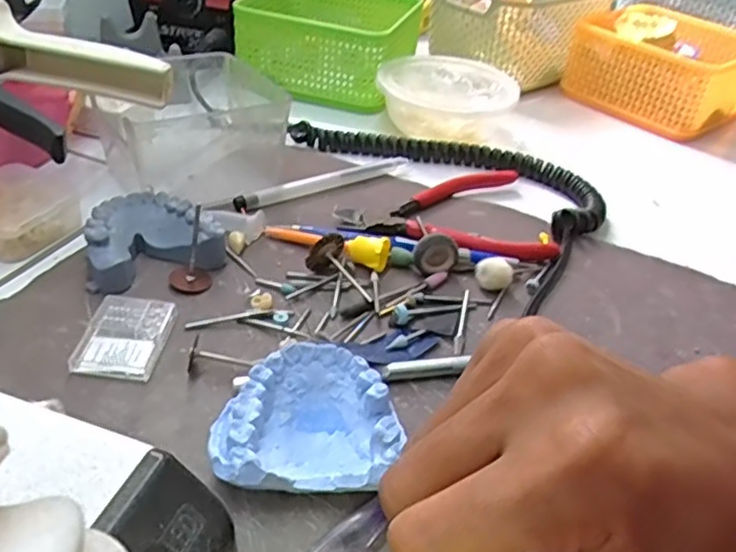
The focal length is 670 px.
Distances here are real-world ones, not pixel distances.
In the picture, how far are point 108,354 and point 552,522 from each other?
0.693ft

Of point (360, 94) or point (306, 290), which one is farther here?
point (360, 94)

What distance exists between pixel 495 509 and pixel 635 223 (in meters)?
0.56

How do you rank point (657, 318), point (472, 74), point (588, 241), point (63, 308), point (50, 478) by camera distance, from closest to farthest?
point (50, 478) < point (63, 308) < point (657, 318) < point (588, 241) < point (472, 74)

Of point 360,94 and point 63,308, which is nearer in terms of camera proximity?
point 63,308

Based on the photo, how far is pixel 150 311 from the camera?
0.31 meters

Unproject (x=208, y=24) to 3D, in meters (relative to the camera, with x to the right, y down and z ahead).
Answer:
(-0.130, -0.206, 0.544)

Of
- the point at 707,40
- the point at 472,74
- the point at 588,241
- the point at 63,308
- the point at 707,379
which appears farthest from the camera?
the point at 707,40

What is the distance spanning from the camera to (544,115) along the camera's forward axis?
0.63 m

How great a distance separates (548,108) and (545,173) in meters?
0.19

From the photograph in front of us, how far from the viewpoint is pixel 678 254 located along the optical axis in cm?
62.4

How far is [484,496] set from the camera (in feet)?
0.48

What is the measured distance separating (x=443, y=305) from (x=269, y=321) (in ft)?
0.29

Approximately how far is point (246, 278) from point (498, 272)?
0.13 meters

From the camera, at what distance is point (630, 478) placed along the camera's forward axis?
0.14 meters

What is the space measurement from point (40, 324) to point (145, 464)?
0.537 ft

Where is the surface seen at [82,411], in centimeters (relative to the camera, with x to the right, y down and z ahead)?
(-11.4, 5.4, 26.7)

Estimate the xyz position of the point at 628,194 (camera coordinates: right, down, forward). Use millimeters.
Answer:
(242, -76, 620)

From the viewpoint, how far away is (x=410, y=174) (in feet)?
1.49

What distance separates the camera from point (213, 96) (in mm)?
497

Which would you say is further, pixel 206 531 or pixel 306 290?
pixel 306 290

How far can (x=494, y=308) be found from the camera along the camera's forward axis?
34.2 cm

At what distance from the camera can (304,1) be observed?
23.88 inches
